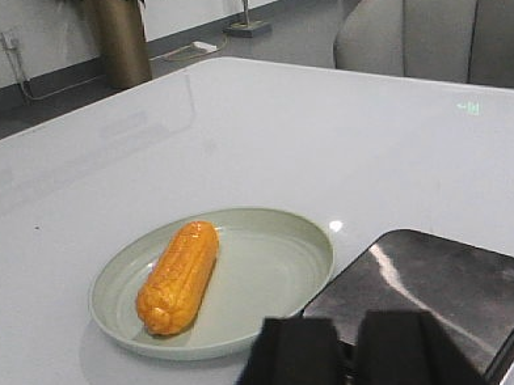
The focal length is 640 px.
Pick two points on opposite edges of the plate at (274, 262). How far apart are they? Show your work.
Physical size: about 19.2 cm
Opposite edges: (92, 314), (331, 254)
Size in pixels = sqrt((331 - 92)^2 + (314 - 254)^2) = 246 px
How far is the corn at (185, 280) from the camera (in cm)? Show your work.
Physical size: about 4.3 cm
Opposite edges: (156, 263), (203, 291)
Size in pixels = sqrt((203 - 156)^2 + (291 - 263)^2) = 55 px
Depth = focal length * physical size / size in pixels = 640 * 4.3 / 55 = 50.0 cm
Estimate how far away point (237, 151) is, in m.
0.809
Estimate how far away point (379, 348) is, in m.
0.104
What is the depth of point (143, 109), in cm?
99.1
